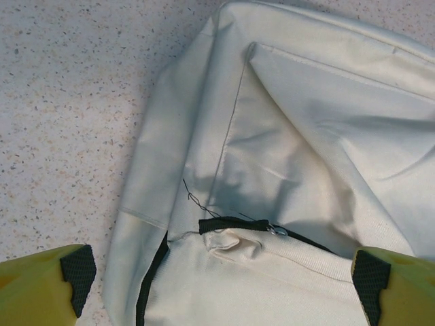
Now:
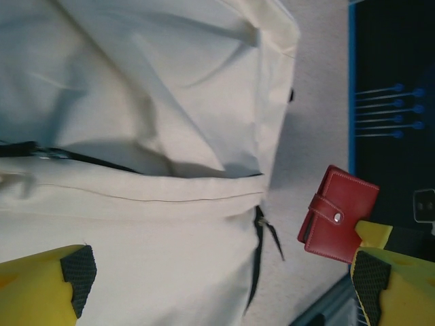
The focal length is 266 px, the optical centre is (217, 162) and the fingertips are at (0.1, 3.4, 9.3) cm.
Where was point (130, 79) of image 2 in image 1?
[333, 173]
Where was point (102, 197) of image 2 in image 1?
[304, 269]
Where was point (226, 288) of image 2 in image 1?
out of view
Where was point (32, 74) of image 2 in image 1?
[266, 169]
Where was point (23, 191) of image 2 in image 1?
[252, 253]
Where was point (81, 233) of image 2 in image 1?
[278, 293]
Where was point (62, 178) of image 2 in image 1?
[281, 249]
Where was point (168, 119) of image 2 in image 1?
[364, 209]
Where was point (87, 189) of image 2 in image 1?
[296, 261]
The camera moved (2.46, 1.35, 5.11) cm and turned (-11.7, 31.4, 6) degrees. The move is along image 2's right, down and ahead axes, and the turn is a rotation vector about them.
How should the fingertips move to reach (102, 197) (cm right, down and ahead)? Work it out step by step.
Match in image 1: (304, 269)
Lens distortion: small
Corrected for the turn = (304, 269) rotated by (11.7, -31.4, -6) degrees = (160, 205)
Parallax in x = 160 - 102 = 58 px
Pixels from centre = 160 - 217 = -57 px
Depth = (focal length · move right - pixels from centre · move ahead) / parallax = (266 · 2.46 - (-57) · 5.11) / 58 = (654.36 - (-291.27)) / 58 = 945.63 / 58 = 16.3 cm
Right of the camera = (x - centre x) · depth / focal length = (102 - 217) · 16.3 / 266 = -7.0 cm
Down from the camera = (y - centre y) · depth / focal length = (197 - 162) · 16.3 / 266 = 2.1 cm
From the fingertips = (right, down, depth) - fingertips = (-7.0, 2.1, 16.3) - (0.1, 3.4, 9.3) = (-7.1, -1.3, 7.0) cm
Is that point where the fingertips would close? no
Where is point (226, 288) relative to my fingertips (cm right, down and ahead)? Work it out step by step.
Match in image 1: out of view, so can't triangulate
Depth ≈ 28.0 cm
Right of the camera = (x - centre x) · depth / focal length = (226 - 217) · 28.0 / 266 = 0.9 cm
Down from the camera = (y - centre y) · depth / focal length = (288 - 162) · 28.0 / 266 = 13.3 cm
From the fingertips = (right, down, depth) - fingertips = (0.9, 13.3, 28.0) - (0.1, 3.4, 9.3) = (0.8, 9.9, 18.7) cm
Is that point where the fingertips would close? no
